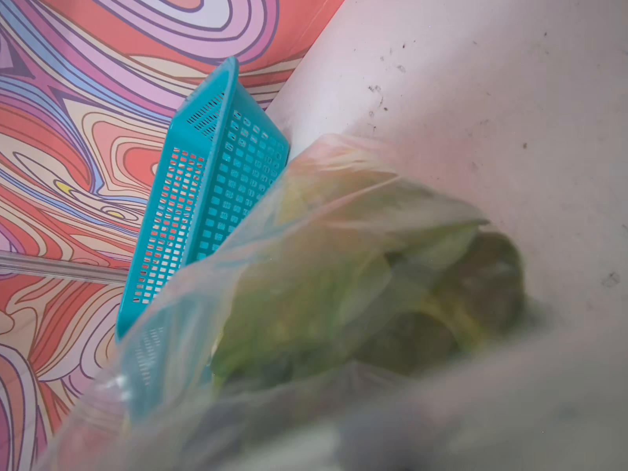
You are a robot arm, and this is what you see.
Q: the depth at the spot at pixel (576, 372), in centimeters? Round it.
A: Roughly 13 centimeters.
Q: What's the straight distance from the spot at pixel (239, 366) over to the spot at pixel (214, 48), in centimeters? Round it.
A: Roughly 42 centimeters.
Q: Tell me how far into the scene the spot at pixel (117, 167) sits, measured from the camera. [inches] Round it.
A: Roughly 19 inches.
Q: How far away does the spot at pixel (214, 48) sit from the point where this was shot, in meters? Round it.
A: Roughly 0.37 meters.
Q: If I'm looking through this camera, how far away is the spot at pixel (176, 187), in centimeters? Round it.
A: Roughly 44 centimeters.
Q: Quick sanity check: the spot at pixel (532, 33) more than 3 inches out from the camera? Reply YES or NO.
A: YES.
